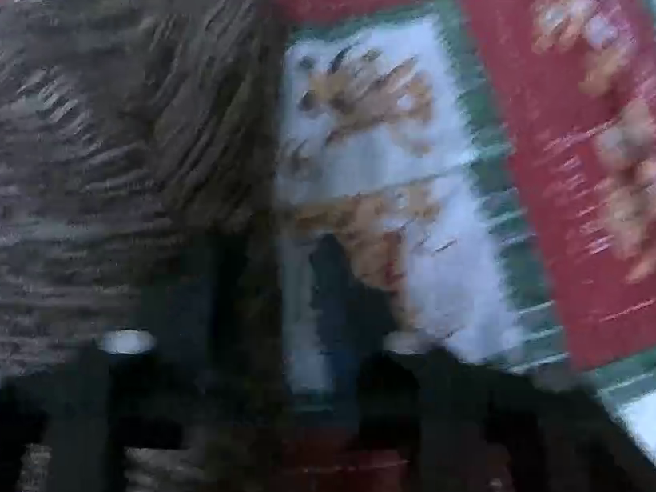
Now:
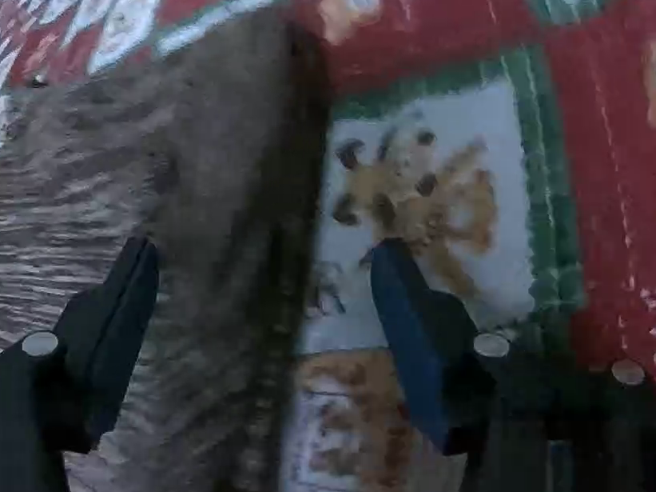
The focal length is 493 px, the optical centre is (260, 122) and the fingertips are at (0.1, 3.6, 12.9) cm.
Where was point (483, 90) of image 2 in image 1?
[417, 25]
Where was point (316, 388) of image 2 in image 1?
[307, 236]
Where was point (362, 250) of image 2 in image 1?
[327, 130]
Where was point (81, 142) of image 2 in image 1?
[44, 45]
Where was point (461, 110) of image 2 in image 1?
[401, 37]
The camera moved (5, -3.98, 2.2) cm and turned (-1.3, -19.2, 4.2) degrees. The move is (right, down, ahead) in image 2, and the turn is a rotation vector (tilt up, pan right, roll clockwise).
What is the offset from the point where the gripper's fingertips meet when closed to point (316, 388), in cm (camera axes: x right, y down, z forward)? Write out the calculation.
Same point in image 1: (307, 236)
Lens distortion: noticeable, but triangulation still works here
Corrected for the turn = (307, 236) rotated by (1.3, 19.2, -4.2) degrees = (494, 224)
Parallax in x = 494 - 316 = 178 px
Pixels from centre = 494 - 260 = 234 px
Depth = (focal length * move right - pixels from centre * move ahead) / parallax = (493 * 5 - 234 * 2.2) / 178 = (2465 - 514.8) / 178 = 1950.2 / 178 = 11.0 cm
Right of the camera: about 1.4 cm
Down from the camera: about 6.7 cm
From the fingertips = (right, down, depth) - fingertips = (1.4, 6.7, 11.0) - (0.1, 3.6, 12.9) = (1.3, 3.1, -1.9) cm
Between the fingers? no
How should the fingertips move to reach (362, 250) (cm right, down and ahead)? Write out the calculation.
Same point in image 1: (327, 130)
Lens distortion: small
Corrected for the turn = (327, 130) rotated by (1.3, 19.2, -4.2) degrees = (510, 107)
Parallax in x = 510 - 362 = 148 px
Pixels from centre = 510 - 260 = 250 px
Depth = (focal length * move right - pixels from centre * move ahead) / parallax = (493 * 5 - 250 * 2.2) / 148 = (2465 - 550) / 148 = 1915 / 148 = 12.9 cm
Right of the camera: about 2.8 cm
Down from the camera: about 3.5 cm
From the fingertips = (right, down, depth) - fingertips = (2.8, 3.5, 12.9) - (0.1, 3.6, 12.9) = (2.7, -0.1, 0.0) cm
Between the fingers? maybe
